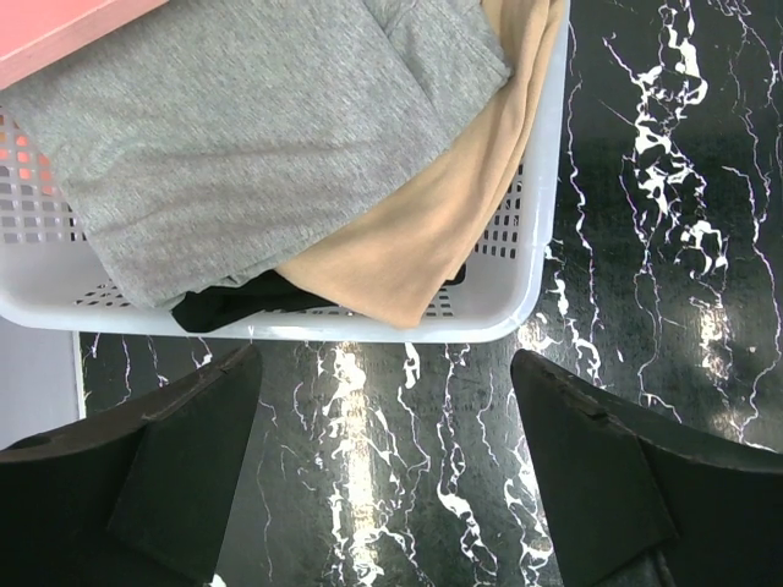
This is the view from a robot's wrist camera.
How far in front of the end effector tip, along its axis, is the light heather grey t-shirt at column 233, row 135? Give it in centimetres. 16.3 cm more.
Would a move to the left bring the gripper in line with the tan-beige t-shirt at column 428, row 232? Nope.
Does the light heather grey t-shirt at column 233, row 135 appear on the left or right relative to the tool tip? My answer: left.
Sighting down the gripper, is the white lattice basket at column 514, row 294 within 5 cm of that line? Nope.
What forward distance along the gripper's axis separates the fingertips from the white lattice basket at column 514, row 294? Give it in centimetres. I'd say 10.9 cm.
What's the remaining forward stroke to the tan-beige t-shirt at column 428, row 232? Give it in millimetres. It's 128 mm.
